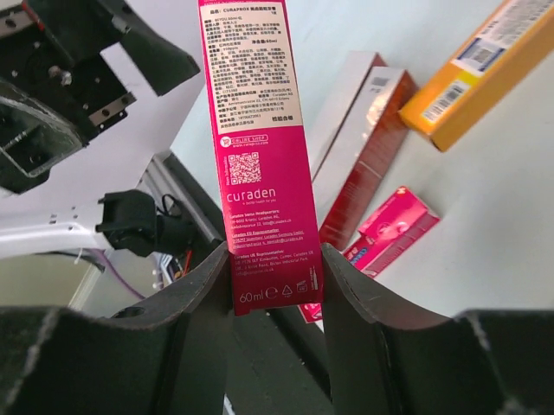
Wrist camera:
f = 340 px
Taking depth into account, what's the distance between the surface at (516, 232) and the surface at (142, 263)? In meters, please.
Approximately 0.652 m.
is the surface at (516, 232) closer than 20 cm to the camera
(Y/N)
N
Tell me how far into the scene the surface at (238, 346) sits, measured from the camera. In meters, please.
0.446 m from the camera.
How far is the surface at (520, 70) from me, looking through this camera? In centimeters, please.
The surface at (520, 70) sits about 29.8 cm away.
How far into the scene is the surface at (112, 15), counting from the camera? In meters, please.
Maybe 0.250 m.
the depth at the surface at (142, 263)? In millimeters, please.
704 mm, roughly.
